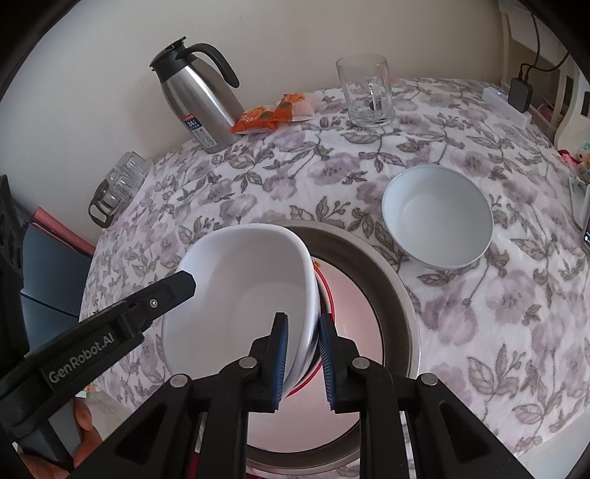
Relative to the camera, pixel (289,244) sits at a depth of 0.13m.
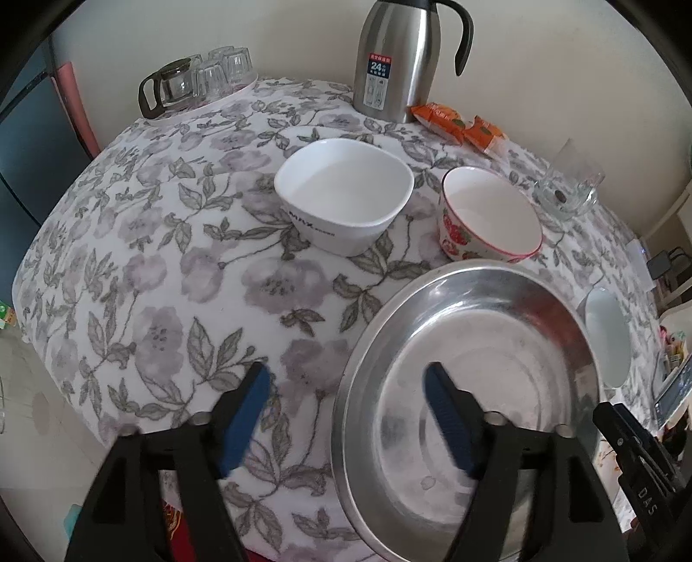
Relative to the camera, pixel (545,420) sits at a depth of 0.17m.
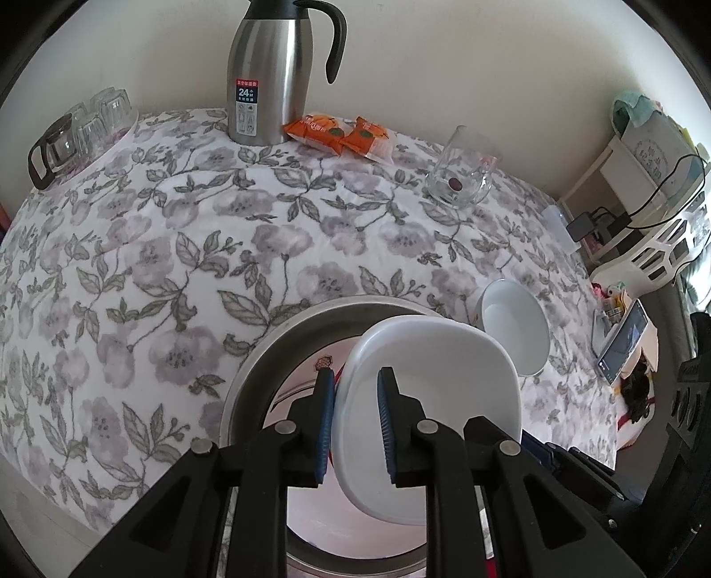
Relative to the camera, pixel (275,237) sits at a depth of 0.29m.
